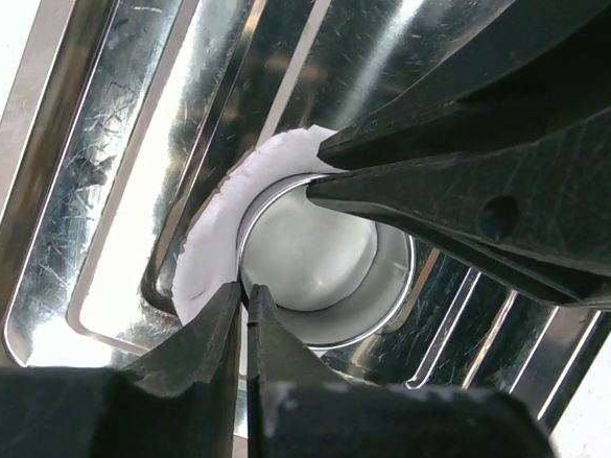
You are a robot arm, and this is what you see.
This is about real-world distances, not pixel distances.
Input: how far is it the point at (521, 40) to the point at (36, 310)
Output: 0.175 m
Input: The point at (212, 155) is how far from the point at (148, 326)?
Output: 0.072 m
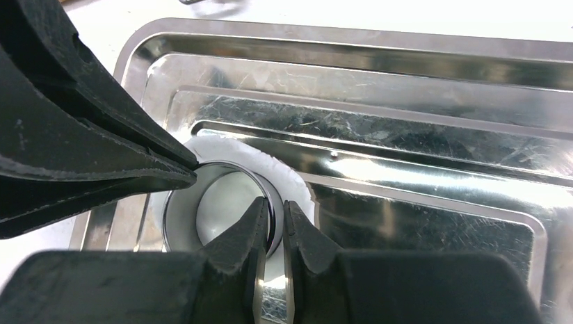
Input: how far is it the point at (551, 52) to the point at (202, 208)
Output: 0.201 m
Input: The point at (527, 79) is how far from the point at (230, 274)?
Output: 0.184 m
